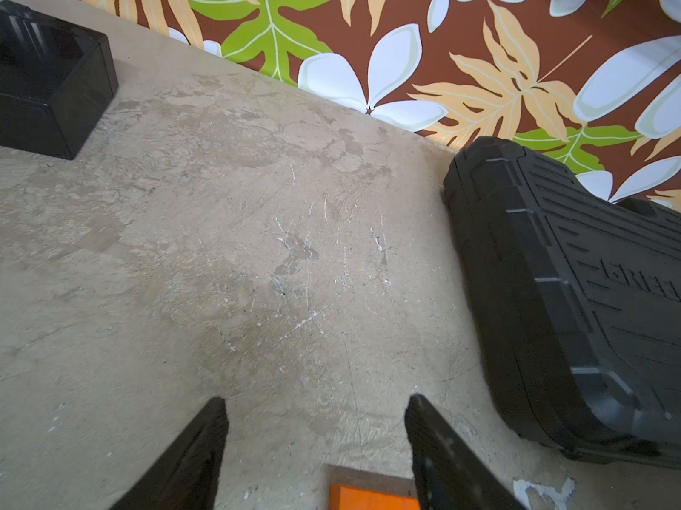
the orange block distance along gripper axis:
2 cm
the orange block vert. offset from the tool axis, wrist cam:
down 9 cm
